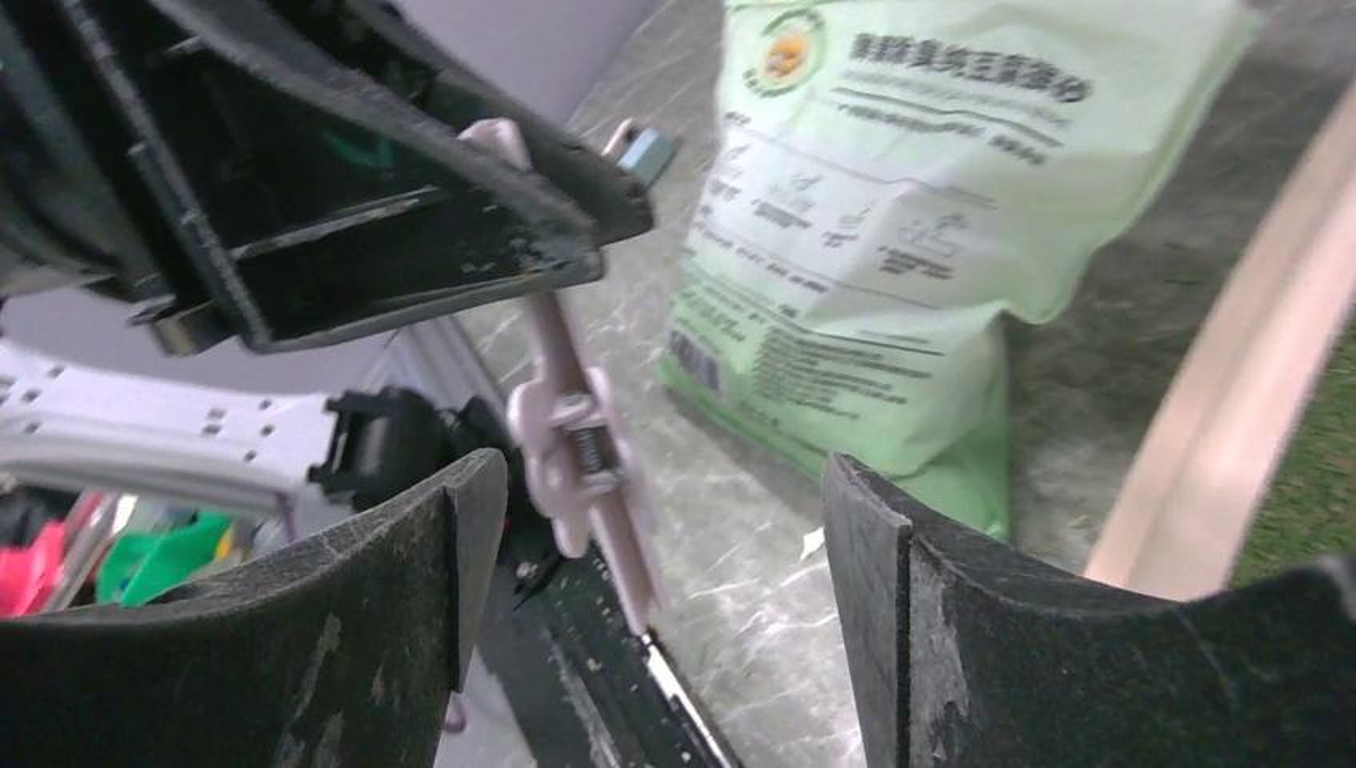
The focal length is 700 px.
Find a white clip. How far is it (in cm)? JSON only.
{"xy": [566, 428], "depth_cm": 16.2}
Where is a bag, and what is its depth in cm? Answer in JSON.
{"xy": [958, 132], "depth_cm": 27.6}
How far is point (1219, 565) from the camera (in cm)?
19.9
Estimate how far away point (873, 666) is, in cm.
10.5
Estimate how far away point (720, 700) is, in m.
0.396
